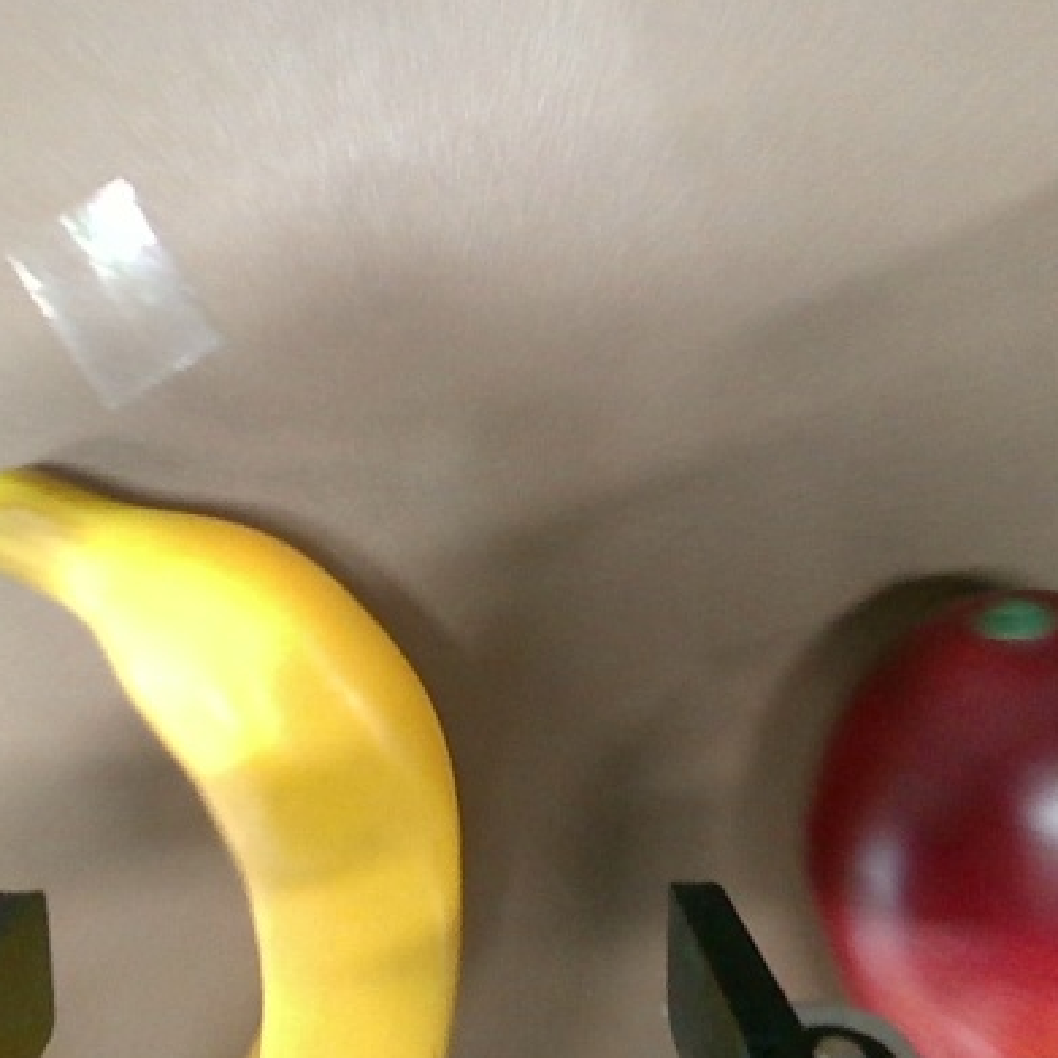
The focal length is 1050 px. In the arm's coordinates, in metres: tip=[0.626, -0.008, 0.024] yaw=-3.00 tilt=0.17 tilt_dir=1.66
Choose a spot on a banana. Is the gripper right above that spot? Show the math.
Banana: pixel (296, 761)
Going straight down, the gripper lands at: (364, 911)
Offset right in the picture ≈ -0.010 m
Offset up in the picture ≈ 0.025 m
Picture right, in the arm's axes = (cos(yaw), sin(yaw)) = (cos(-3.00), sin(-3.00)) = (-0.990, -0.141)
Picture up, in the arm's axes = (-sin(yaw), cos(yaw)) = (0.141, -0.990)
Move = offset right × picture right + offset up × picture up = -0.010 × (-0.990, -0.141) + 0.025 × (0.141, -0.990) = (0.013, -0.023) m
Target = tip + move = (0.626, -0.008) + (0.013, -0.023) = (0.639, -0.031) m
Length of the move = √(0.013² + (-0.023)²) = 0.026 m
Lined up (within 0.02 m)? 0.026 ≥ 0.02, so no
